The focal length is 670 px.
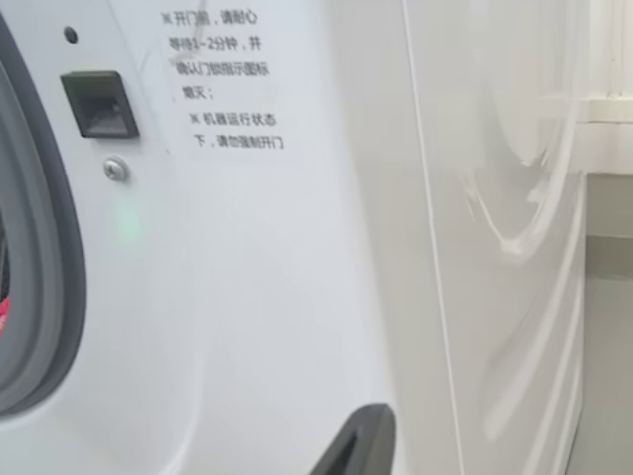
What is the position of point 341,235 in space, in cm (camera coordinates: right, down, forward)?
(0.8, -0.1, 21.9)

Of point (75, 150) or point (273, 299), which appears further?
point (75, 150)

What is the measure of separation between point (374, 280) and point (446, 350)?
0.258ft

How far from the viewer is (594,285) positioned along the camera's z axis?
1.021 m

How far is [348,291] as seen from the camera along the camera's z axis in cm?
22.8

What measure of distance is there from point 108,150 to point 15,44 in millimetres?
44

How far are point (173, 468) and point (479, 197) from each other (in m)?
0.190

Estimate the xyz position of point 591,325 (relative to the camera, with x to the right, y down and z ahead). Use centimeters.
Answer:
(39.0, 11.9, 91.7)

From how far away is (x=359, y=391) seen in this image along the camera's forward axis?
24.6 centimetres

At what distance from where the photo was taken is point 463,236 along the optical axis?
298 mm

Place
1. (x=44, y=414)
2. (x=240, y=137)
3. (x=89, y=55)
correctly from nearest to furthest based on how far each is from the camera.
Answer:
(x=240, y=137) → (x=89, y=55) → (x=44, y=414)

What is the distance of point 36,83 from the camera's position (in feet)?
0.913

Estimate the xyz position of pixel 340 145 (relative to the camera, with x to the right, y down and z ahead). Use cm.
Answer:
(0.7, -2.6, 20.8)

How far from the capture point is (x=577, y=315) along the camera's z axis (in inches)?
26.95

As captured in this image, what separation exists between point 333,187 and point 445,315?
3.73 inches

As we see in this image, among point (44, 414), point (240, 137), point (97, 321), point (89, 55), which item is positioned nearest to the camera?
point (240, 137)

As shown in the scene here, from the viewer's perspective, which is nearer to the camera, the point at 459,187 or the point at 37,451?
the point at 459,187

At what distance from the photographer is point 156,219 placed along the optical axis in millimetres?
278

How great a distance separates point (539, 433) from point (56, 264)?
1.168ft

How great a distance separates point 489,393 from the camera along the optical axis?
35.0 centimetres

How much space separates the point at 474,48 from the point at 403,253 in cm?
11.1

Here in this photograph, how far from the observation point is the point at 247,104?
215 mm

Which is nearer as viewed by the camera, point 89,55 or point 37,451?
point 89,55
